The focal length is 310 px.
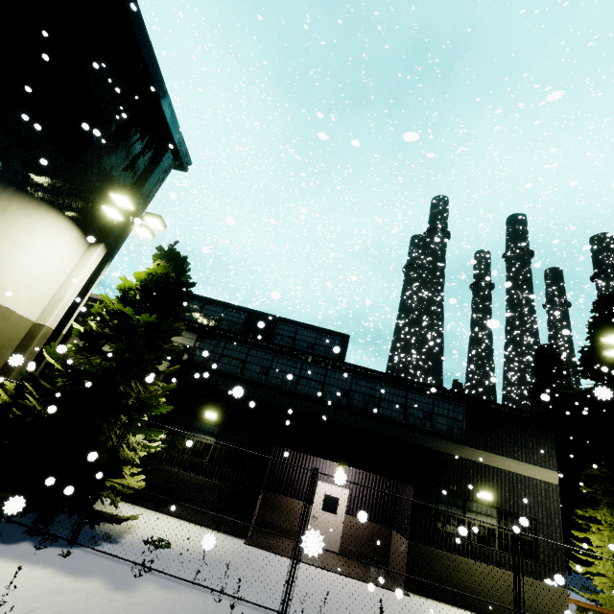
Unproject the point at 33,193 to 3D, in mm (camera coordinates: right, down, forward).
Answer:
(-8957, -3718, 10039)

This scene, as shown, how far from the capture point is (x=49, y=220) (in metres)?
10.8

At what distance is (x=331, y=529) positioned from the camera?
12.3 m

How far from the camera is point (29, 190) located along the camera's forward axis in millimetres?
9898

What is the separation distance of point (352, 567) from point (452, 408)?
7731mm

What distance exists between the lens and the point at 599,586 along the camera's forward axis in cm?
1335

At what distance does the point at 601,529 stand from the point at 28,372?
23.7 metres

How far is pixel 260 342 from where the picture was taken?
14875mm

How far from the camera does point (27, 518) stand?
8.18 meters

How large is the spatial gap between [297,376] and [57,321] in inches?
388

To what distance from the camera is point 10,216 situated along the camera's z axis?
376 inches

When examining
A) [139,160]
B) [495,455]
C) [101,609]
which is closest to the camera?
[101,609]

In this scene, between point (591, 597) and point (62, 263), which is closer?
point (62, 263)

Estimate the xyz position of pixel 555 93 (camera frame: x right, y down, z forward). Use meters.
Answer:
(3.10, -2.66, 3.82)

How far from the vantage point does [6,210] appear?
9391mm

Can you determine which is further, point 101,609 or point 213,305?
point 213,305

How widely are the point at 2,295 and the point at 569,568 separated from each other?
3210 cm

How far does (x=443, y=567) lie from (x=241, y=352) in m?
11.8

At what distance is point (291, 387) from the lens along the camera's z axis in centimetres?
1430

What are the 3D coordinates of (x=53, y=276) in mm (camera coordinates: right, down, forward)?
(-9525, -1134, 11523)

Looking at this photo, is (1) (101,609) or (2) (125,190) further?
(2) (125,190)

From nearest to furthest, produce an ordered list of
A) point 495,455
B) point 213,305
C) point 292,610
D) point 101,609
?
point 101,609
point 292,610
point 495,455
point 213,305

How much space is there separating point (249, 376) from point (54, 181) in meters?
10.4
